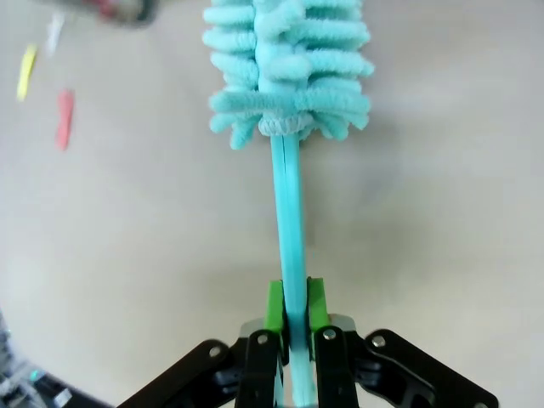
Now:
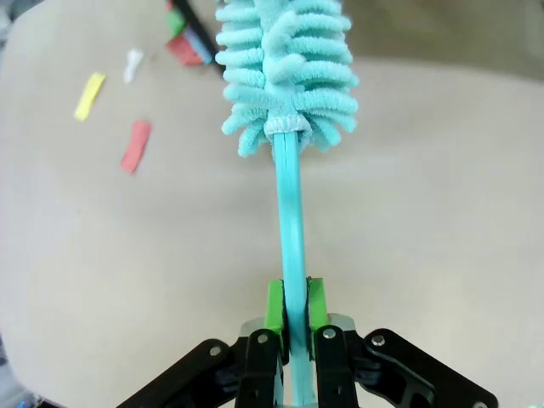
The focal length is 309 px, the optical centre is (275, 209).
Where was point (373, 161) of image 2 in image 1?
hidden
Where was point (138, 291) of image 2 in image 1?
[88, 277]
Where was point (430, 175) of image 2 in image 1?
[446, 133]
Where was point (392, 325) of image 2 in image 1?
hidden
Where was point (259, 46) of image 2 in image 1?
moved
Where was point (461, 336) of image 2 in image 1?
[473, 357]
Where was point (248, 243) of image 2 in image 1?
[186, 228]
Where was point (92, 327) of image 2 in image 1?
[60, 310]
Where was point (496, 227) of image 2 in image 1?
[542, 216]
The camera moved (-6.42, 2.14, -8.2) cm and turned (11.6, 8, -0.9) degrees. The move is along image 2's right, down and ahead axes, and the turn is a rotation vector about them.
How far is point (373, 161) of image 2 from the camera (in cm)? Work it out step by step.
Match in image 1: hidden, so can't triangulate
Estimated depth ≈ 25.5 cm
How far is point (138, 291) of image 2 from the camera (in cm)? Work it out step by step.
Match in image 1: (88, 277)
Lens distortion: too large to triangulate
Estimated depth ≈ 27.9 cm
